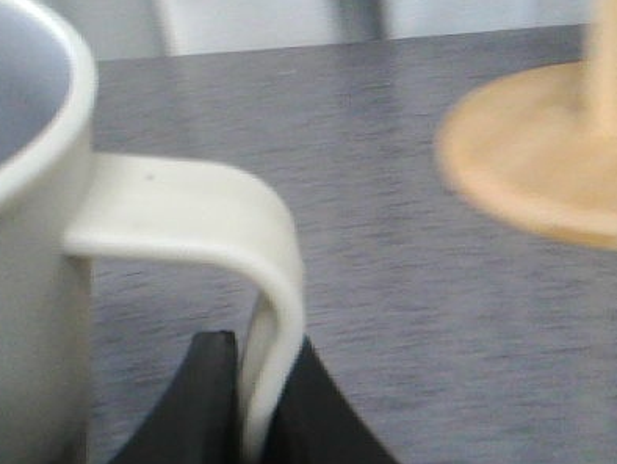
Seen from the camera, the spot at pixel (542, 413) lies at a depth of 211 mm.
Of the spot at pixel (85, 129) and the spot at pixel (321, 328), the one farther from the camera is the spot at pixel (321, 328).
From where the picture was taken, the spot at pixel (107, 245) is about 77 mm away.
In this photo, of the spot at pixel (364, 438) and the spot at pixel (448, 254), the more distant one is the spot at pixel (448, 254).
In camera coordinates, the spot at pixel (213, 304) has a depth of 261 mm.
